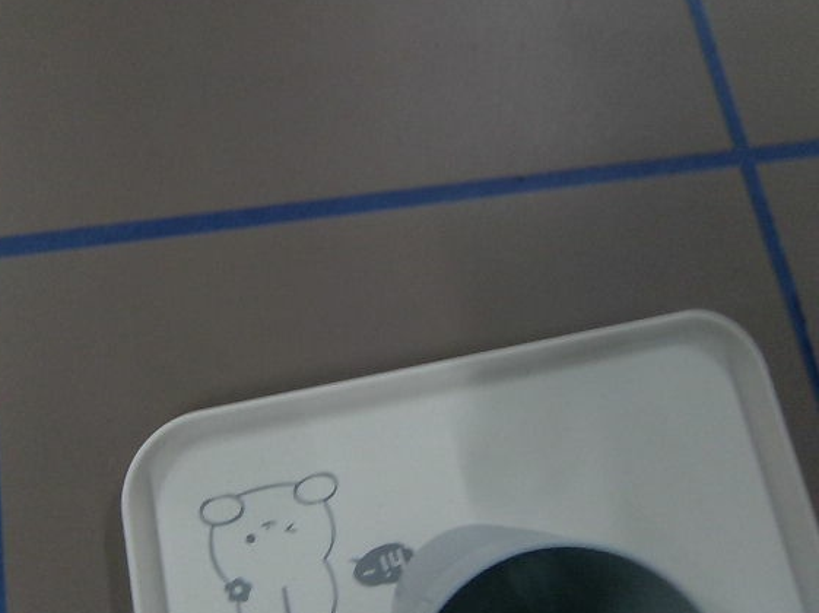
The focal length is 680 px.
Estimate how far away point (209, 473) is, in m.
0.297
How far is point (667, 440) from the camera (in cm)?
33.3
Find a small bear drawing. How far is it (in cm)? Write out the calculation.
Position in the image: (272, 531)
Edges: (220, 576), (330, 551)
Size in pixels = sqrt((330 - 220)^2 + (576 - 551)^2) = 113 px
True size ≈ 4.8 cm
Distance from the camera = focal length * true size / size in pixels = 680 * 4.8 / 113 = 28.9 cm
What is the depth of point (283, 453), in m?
0.304
